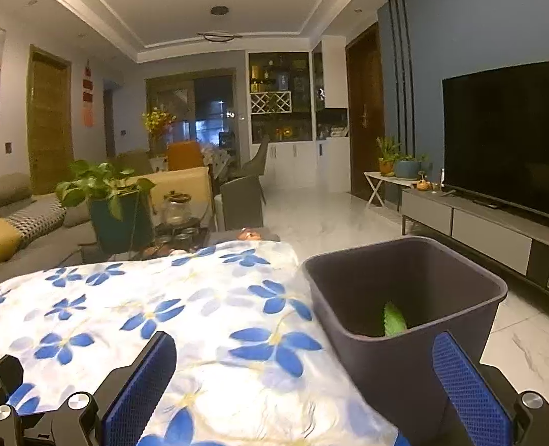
Input: Camera-to-low cabinet at (524, 247) range? Reply in plain English.
Output: From where the picture was taken, the low cabinet at (524, 247) is about 1.14 m away.
Input: Now find how far the low cabinet at (524, 247) is from the television at (534, 141). Reply in plain English.
Output: From the television at (534, 141) to the low cabinet at (524, 247) it is 0.62 m.
Input: The television at (534, 141) or the spot at pixel (284, 25): which one is farther away from the camera? Reply in plain English.
Output: Of the television at (534, 141) and the spot at pixel (284, 25), the one farther from the camera is the spot at pixel (284, 25).
Input: The spot at pixel (505, 203) further away than the spot at pixel (494, 354)? (yes/no)
Output: yes
Input: So how far away from us is the spot at pixel (408, 94) in this picture? Reply in plain English.
Output: The z-distance from the camera to the spot at pixel (408, 94) is 2.75 m.
Input: Looking at this photo, what's the depth of the spot at pixel (210, 157)? Reply in plain English.
Output: Relative to the camera, the spot at pixel (210, 157) sits at a depth of 3.56 m.
Input: Along the viewing direction, how far away is the spot at pixel (90, 48)? Reply in plain English.
Output: In camera coordinates, the spot at pixel (90, 48) has a depth of 3.21 m.
Input: Find the depth of the spot at pixel (229, 372). Reply in plain English.
Output: From the lens, the spot at pixel (229, 372) is about 0.29 m away.
